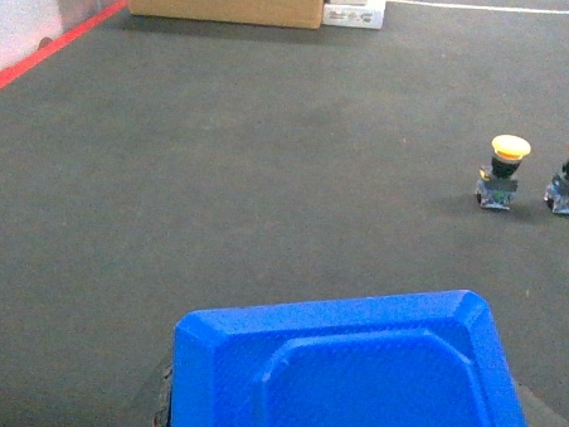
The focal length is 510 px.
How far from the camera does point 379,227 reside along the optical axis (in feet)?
1.801

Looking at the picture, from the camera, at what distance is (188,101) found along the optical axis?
0.818 meters

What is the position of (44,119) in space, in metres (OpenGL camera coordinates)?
(-0.352, 0.139, -0.744)

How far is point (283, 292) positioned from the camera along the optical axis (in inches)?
18.16

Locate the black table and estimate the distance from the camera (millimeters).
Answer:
(236, 173), 634 millimeters

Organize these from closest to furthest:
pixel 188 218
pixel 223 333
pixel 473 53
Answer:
pixel 223 333, pixel 188 218, pixel 473 53

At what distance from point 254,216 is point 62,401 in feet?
0.887

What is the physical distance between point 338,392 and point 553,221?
0.582 m

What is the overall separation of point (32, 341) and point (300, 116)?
1.683 ft

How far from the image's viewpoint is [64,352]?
397 millimetres

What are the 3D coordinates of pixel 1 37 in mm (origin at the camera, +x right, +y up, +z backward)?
(-505, 315, -908)

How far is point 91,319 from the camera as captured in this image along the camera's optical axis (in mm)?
425

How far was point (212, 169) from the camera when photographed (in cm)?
64.1

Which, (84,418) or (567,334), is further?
(567,334)

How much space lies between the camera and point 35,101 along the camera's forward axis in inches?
31.31

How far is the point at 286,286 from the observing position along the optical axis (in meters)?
0.468

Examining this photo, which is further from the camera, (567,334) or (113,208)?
(113,208)

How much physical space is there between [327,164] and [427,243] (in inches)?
7.37
